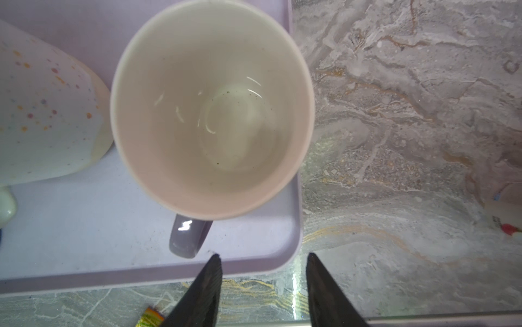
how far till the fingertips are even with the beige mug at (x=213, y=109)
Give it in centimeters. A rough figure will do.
9 cm from the fingertips.
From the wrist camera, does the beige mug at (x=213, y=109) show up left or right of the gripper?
The answer is left.
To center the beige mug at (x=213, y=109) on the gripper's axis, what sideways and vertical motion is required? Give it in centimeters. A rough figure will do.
It's 4 cm left and 5 cm up in the gripper's frame.
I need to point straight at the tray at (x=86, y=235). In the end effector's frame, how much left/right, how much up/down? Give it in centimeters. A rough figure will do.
The sideways and vertical offset from the gripper's axis to the tray at (x=86, y=235) is 16 cm left and 4 cm down.
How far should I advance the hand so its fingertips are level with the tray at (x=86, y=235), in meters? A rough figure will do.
Still 0.06 m.
